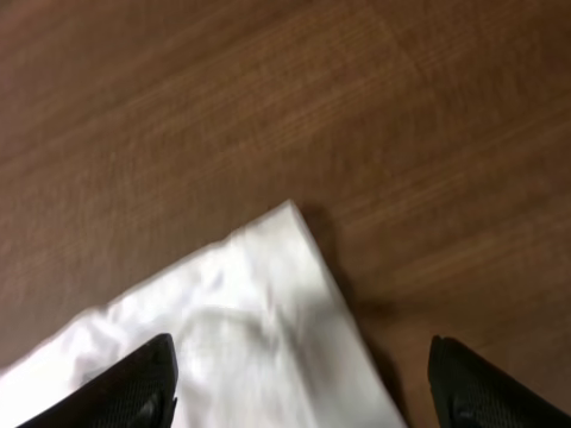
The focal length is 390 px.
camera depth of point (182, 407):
13.2 cm
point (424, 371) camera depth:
11.1 cm
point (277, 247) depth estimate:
13.6 cm
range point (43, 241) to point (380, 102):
15.5 cm
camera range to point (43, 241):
17.6 cm
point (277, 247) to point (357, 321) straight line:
3.7 cm
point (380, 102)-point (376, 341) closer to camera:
point (376, 341)
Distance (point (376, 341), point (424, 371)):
1.6 cm
